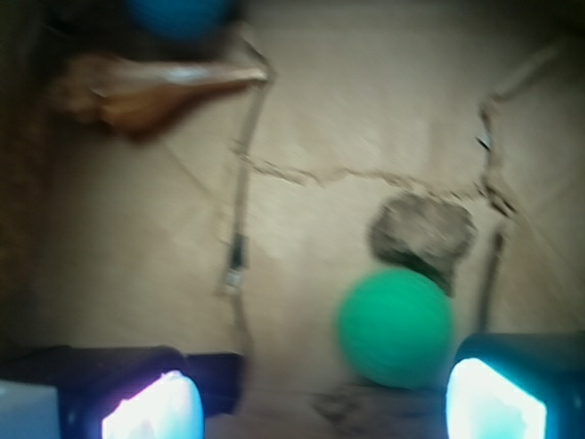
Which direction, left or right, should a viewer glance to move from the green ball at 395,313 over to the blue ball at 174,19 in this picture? left
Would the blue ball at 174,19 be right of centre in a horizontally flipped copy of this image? yes
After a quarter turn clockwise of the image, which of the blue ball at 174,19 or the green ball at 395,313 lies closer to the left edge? the green ball
